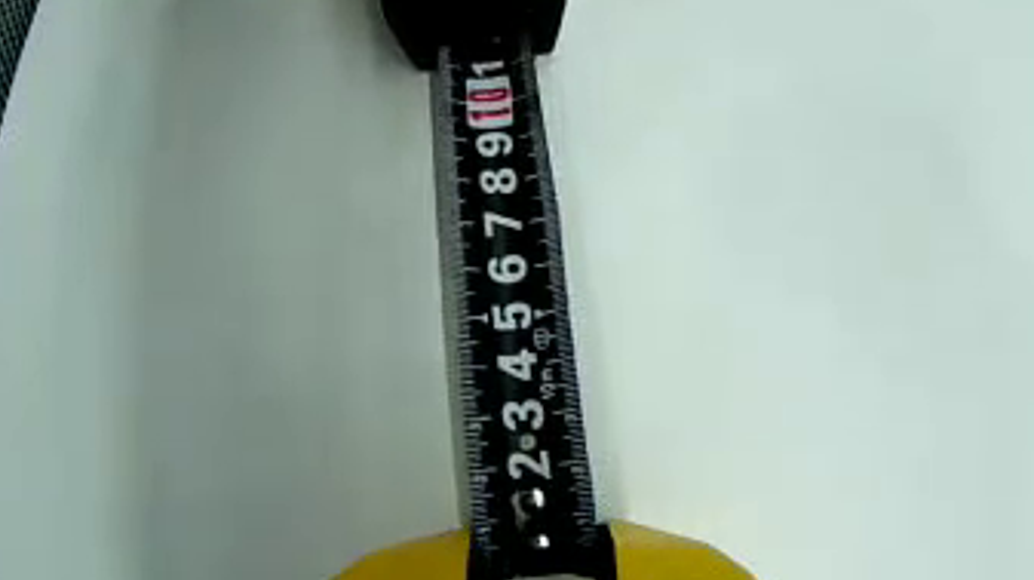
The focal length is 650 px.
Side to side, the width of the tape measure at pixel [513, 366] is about one inch.
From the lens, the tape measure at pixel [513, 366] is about five inches away.
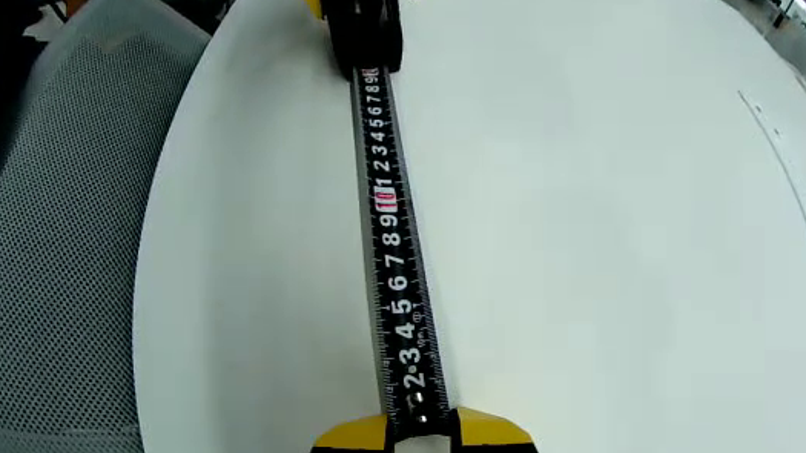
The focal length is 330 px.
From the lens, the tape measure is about five inches away.
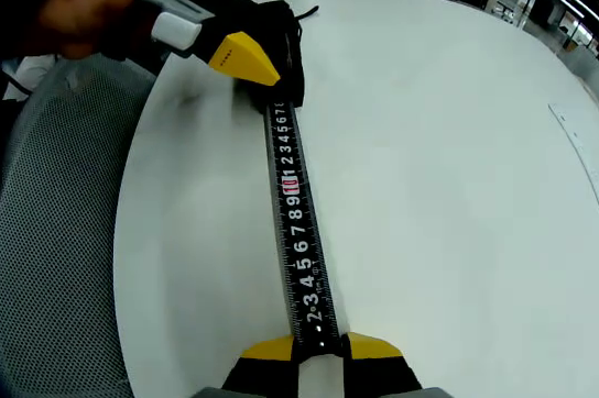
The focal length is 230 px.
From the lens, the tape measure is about five inches away.
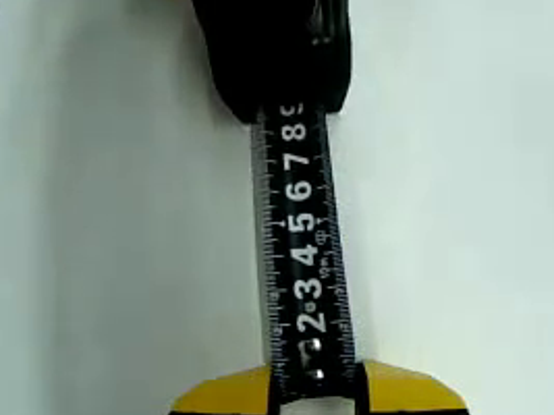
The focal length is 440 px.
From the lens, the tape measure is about five inches away.
